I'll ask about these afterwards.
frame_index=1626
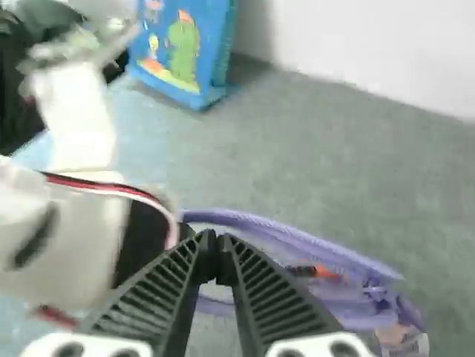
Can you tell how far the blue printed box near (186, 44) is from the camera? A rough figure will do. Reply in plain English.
Estimated at 50 centimetres.
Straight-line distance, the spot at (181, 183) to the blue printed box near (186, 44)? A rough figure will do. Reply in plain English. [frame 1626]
About 22 centimetres, straight-line.
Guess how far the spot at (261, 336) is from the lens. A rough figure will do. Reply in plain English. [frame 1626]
I'd estimate 8 centimetres.
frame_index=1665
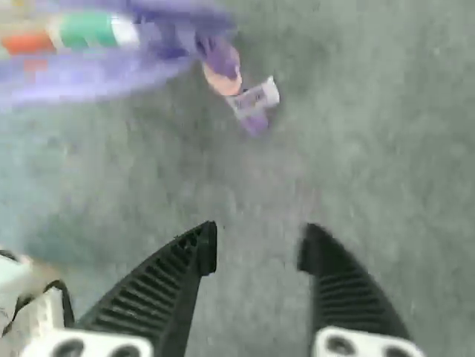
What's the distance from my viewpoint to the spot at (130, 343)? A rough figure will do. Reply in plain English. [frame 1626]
About 7 centimetres.
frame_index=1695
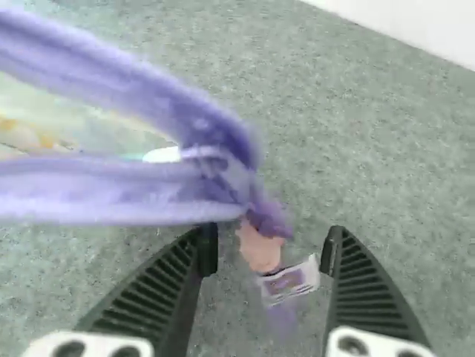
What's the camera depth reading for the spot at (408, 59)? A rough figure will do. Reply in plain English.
Close to 34 centimetres.
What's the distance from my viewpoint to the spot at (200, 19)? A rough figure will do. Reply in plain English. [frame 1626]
Roughly 47 centimetres.
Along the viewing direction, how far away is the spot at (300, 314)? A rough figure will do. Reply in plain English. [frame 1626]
Looks like 9 centimetres.
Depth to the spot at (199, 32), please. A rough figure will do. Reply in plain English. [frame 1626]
Its depth is about 48 centimetres.
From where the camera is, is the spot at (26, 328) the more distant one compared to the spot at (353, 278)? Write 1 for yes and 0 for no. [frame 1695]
1
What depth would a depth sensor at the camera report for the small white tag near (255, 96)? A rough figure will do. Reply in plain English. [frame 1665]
Around 27 centimetres.
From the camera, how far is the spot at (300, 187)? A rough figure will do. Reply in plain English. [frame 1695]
I'd say 26 centimetres.
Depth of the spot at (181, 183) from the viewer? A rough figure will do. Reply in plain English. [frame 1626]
Close to 43 centimetres.
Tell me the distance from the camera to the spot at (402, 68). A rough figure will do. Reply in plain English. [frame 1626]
Depth: 43 centimetres.
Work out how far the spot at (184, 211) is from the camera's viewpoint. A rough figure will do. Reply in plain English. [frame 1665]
About 27 centimetres from the camera.
